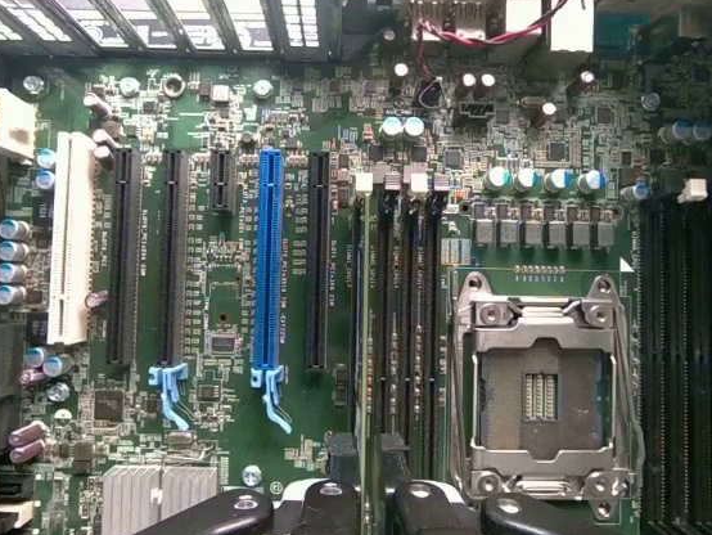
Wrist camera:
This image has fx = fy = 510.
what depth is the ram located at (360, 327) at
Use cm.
It's 21.2 cm away.

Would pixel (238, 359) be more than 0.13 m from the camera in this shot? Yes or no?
yes

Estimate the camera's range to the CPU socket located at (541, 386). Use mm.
The camera is 219 mm from the CPU socket located at (541, 386).

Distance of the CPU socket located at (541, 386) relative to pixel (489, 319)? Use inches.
Estimated: 1.5 in.

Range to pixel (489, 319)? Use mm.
Estimated at 215 mm.

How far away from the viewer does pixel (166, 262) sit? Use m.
It's roughly 0.207 m from the lens.

